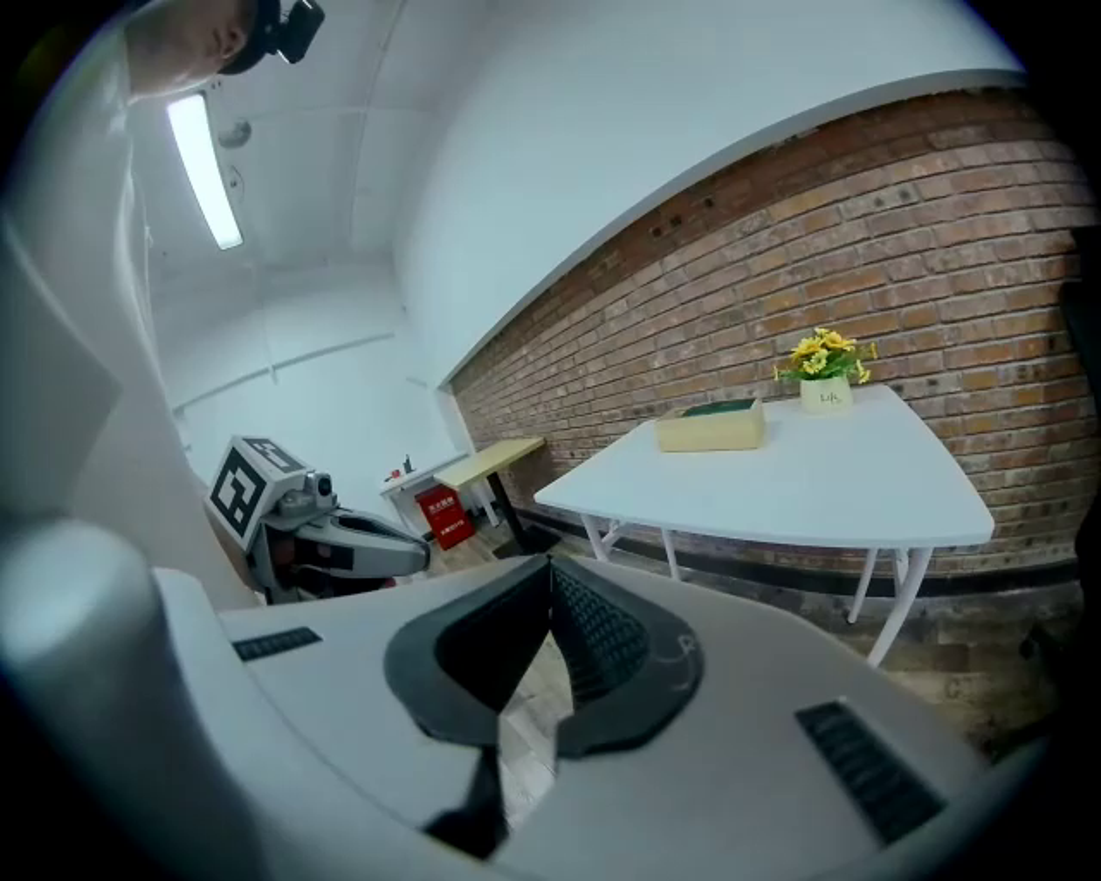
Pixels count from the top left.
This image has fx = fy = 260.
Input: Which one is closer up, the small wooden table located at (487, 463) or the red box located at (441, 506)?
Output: Between the small wooden table located at (487, 463) and the red box located at (441, 506), the lens is nearest to the small wooden table.
